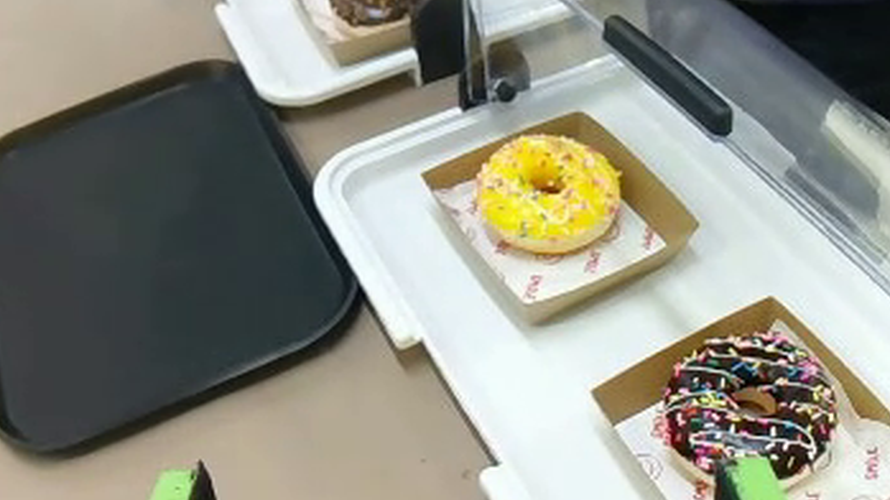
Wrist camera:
What's the yellow donut seen at (549, 192)'s width? Roughly is fine. -> The yellow donut seen at (549, 192): about 0.09m.
Could you check which is nearer to the camera, the black tray seen at (151, 251) or the paper seen at (870, 465)? -> The paper is the nearer one.
Tell me the distance between the yellow donut seen at (549, 192) and the sprinkled chocolate donut seen at (745, 396). Roughly is fine. -> I'd say 0.21m.
which one closer to camera, the sprinkled chocolate donut seen at (745, 396) or the yellow donut seen at (549, 192)? -> The sprinkled chocolate donut is closer to the camera.
